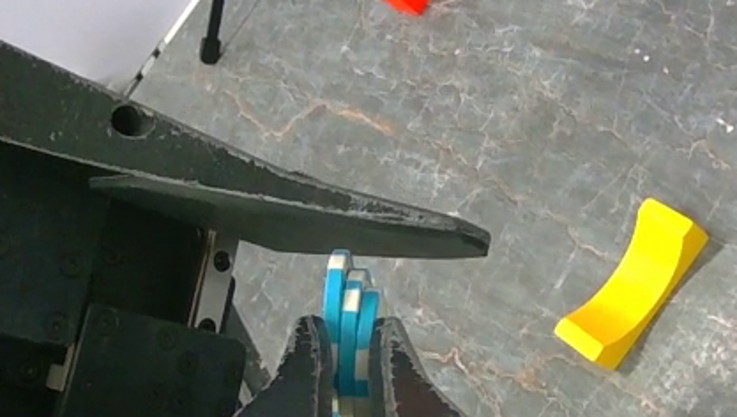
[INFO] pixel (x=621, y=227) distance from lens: 37.5 cm
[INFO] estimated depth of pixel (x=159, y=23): 76.7 cm
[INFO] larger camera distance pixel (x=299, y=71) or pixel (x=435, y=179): pixel (x=299, y=71)
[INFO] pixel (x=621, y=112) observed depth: 39.5 cm
